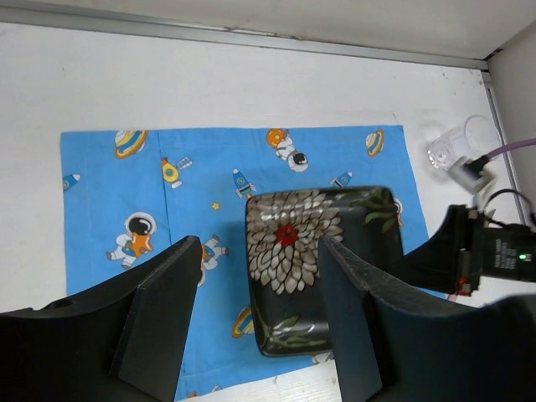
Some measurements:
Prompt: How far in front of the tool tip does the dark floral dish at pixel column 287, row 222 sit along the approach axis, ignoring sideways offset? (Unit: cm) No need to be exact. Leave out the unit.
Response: 14

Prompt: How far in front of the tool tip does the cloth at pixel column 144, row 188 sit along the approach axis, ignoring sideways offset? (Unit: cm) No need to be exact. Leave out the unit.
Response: 22

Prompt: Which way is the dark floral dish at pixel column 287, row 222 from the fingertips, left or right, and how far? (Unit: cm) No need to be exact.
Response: right by 3

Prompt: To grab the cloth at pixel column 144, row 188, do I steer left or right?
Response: left

